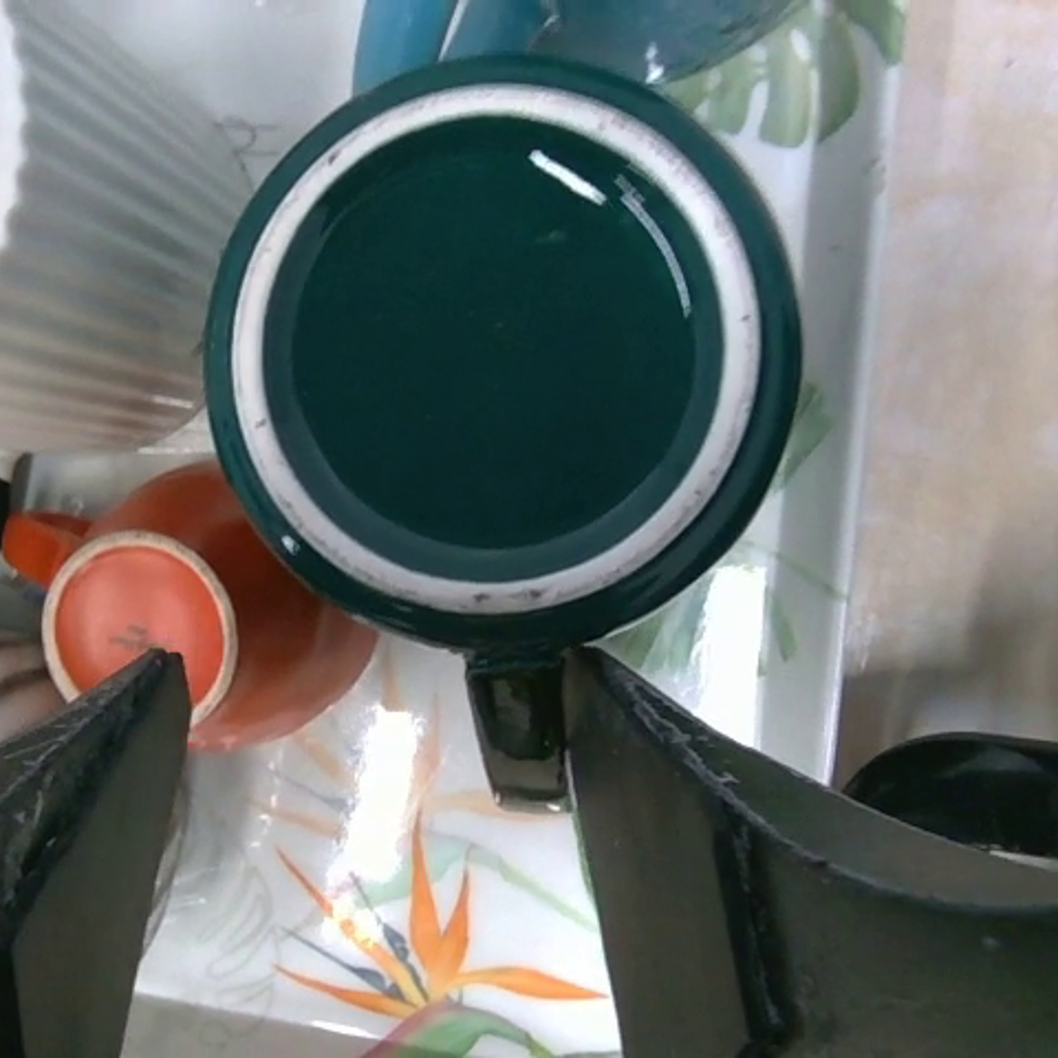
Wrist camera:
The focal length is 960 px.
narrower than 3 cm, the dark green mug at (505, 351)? no
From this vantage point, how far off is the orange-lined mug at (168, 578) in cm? 16.9 cm
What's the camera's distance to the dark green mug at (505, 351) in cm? 12.5 cm
